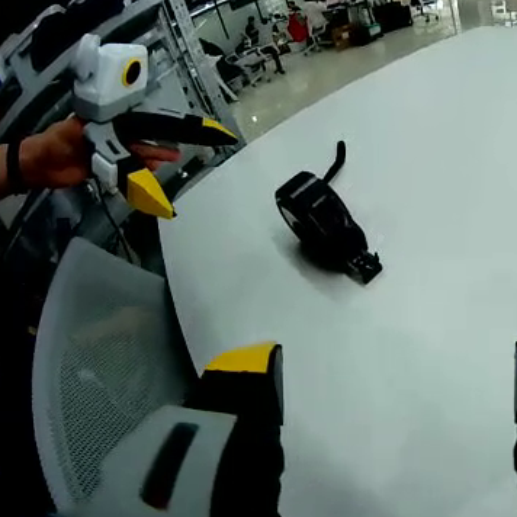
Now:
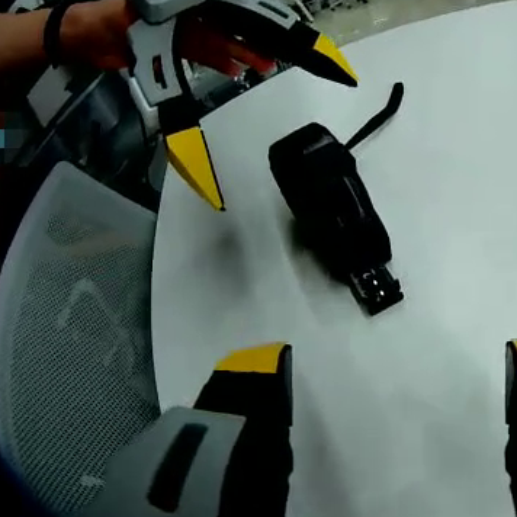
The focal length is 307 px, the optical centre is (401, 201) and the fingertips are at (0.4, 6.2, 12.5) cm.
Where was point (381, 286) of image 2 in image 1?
[366, 263]
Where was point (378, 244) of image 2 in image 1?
[359, 242]
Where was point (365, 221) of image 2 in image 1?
[348, 227]
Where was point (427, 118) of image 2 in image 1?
[367, 164]
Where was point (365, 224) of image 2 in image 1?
[347, 229]
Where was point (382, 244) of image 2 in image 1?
[362, 242]
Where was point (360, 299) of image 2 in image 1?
[356, 274]
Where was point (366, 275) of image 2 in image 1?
[355, 259]
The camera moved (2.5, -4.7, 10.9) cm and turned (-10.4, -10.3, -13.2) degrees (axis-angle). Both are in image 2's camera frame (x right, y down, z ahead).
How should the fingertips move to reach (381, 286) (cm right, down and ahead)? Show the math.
Match in image 1: (366, 263)
Lens distortion: small
Corrected for the turn = (366, 263) rotated by (10.4, 10.3, 13.2) degrees = (415, 203)
Shift in y = 203 - 286 = -83 px
Pixels from centre = 203 - 201 = 2 px
Depth = (focal length * move down - pixels from centre * move ahead) / shift = (307 * (-4.7) - 2 * 10.9) / (-83) = (-1442.9 - 21.8) / (-83) = -1464.7 / (-83) = 17.6 cm
Right of the camera = (x - centre x) * depth / focal length = (381 - 401) * 17.6 / 307 = -1.1 cm
Down from the camera = (y - centre y) * depth / focal length = (286 - 201) * 17.6 / 307 = 4.9 cm
From the fingertips = (right, down, depth) - fingertips = (-1.1, 4.9, 17.6) - (0.4, 6.2, 12.5) = (-1.5, -1.3, 5.1) cm
Between the fingers? no
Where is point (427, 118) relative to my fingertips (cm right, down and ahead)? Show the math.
Match in image 1: (367, 164)
Lens distortion: too large to triangulate
Estimated depth ~ 30.7 cm
Right of the camera ~ 2.7 cm
Down from the camera ~ -8.5 cm
From the fingertips = (right, down, depth) - fingertips = (2.7, -8.5, 30.7) - (0.4, 6.2, 12.5) = (2.3, -14.7, 18.2) cm
Between the fingers? no
